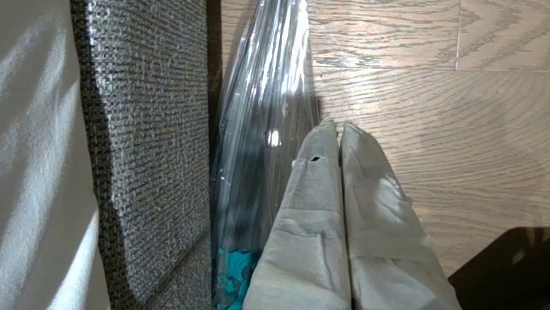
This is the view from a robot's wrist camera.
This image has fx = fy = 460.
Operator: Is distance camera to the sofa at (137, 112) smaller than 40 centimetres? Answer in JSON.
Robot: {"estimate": true}
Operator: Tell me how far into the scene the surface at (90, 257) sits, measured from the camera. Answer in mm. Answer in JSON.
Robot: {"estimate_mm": 207}
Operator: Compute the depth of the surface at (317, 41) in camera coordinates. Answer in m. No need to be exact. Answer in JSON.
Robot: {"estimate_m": 0.51}
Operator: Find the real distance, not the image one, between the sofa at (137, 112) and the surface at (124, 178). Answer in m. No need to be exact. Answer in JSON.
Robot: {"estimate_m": 0.04}
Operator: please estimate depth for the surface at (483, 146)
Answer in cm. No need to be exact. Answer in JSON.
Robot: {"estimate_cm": 52}
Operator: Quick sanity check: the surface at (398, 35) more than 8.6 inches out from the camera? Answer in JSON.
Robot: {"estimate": true}
